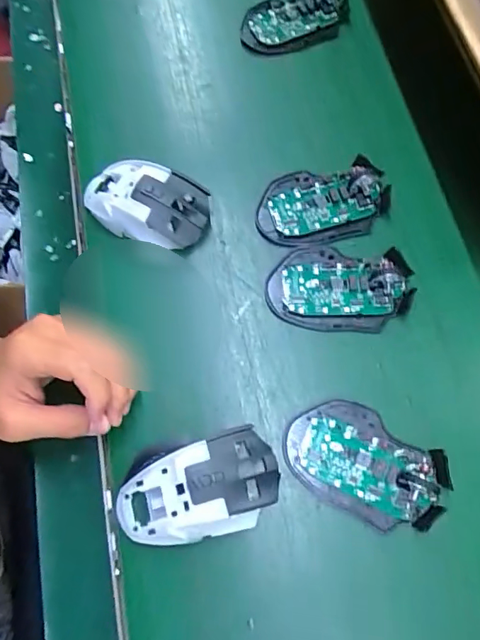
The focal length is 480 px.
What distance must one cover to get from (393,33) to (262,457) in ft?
2.25

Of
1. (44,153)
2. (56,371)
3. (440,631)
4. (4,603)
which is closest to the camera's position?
(56,371)

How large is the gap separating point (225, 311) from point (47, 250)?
0.17 meters

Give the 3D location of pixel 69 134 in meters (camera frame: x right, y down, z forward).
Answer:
(-0.165, -0.179, 0.462)

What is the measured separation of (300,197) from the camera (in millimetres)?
415

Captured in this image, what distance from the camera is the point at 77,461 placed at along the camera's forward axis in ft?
1.19

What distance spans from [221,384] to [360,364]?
0.11 m

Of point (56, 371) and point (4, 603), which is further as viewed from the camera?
point (4, 603)

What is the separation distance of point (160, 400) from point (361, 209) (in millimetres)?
232

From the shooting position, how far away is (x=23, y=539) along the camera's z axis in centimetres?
45.1

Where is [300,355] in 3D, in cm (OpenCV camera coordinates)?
(4.8, 2.8, 38.0)

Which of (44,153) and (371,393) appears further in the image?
(44,153)

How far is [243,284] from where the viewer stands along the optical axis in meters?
0.40

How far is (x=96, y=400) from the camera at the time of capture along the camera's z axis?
30.5 cm

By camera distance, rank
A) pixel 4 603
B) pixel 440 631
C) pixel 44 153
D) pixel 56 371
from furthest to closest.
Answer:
pixel 44 153 → pixel 4 603 → pixel 440 631 → pixel 56 371

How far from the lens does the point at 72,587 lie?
0.35 metres

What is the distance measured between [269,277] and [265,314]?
34 millimetres

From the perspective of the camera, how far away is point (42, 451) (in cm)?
36.5

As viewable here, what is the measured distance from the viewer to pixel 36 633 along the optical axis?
1.492 feet

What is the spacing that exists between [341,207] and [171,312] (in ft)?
0.56

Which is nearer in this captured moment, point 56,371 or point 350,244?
point 56,371

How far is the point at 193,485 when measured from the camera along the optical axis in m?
0.32

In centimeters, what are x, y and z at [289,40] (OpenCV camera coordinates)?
(5.0, -28.1, 48.1)
